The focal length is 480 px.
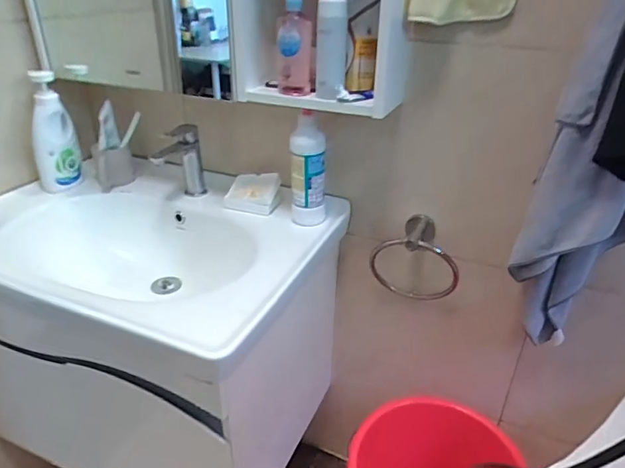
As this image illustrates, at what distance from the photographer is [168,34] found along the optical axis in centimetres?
140.2

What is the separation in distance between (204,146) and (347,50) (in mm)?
392

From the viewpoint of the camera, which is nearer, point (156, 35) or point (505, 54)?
point (505, 54)

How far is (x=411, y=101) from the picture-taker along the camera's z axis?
80.2cm

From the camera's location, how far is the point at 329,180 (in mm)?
969

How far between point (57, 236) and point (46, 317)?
1.023ft

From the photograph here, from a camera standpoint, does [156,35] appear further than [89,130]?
Yes

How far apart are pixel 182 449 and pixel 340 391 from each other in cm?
40.2

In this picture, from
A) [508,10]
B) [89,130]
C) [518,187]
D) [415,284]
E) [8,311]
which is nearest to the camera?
[508,10]

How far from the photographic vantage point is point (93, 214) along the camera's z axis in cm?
102.5

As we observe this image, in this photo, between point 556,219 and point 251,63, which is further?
point 251,63

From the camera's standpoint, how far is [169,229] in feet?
3.43

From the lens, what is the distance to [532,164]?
86.3 centimetres

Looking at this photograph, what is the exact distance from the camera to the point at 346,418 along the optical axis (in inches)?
52.51

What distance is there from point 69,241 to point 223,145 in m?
0.38

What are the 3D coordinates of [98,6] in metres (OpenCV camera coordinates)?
(-0.513, -0.545, 1.141)

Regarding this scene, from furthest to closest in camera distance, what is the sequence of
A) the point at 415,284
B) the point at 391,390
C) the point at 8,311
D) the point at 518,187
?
the point at 391,390
the point at 415,284
the point at 518,187
the point at 8,311

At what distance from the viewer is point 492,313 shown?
94.7 centimetres

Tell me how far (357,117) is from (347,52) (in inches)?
5.06

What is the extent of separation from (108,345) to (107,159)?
0.50 metres

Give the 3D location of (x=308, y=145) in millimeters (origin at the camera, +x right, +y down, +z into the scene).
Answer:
(-7, -164, 879)

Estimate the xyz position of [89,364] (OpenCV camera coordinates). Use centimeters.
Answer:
(-36.8, 21.5, 78.6)

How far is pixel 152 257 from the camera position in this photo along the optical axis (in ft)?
3.44
